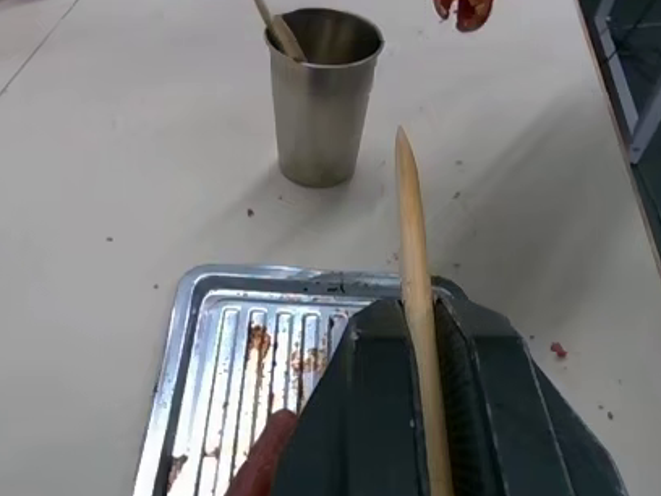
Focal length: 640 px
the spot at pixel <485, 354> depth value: 2.9 inches
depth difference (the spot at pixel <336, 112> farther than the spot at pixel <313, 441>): 10.8 inches
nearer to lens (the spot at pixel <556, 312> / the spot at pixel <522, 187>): The spot at pixel <556, 312>
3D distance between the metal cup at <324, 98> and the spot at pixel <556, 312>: 6.4 inches
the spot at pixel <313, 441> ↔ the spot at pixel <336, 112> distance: 11.4 inches
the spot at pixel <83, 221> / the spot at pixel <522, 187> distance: 10.0 inches
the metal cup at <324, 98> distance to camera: 13.0 inches
